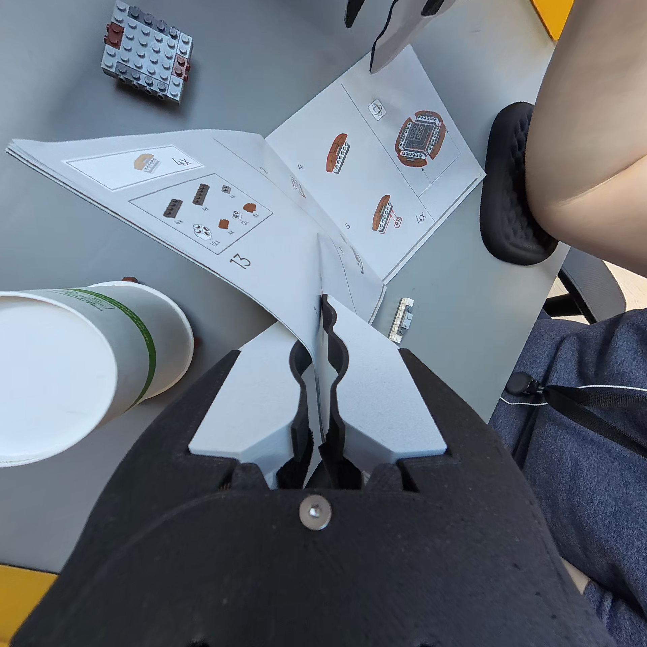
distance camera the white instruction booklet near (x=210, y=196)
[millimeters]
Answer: 114 millimeters
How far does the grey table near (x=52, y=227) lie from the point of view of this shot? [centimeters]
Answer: 19.4 centimeters
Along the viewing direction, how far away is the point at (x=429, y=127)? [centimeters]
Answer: 29.4 centimeters
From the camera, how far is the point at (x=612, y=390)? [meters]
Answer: 0.263 meters
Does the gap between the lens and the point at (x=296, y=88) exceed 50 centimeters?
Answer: no
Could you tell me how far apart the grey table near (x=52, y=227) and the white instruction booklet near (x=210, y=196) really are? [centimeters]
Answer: 16.6 centimeters
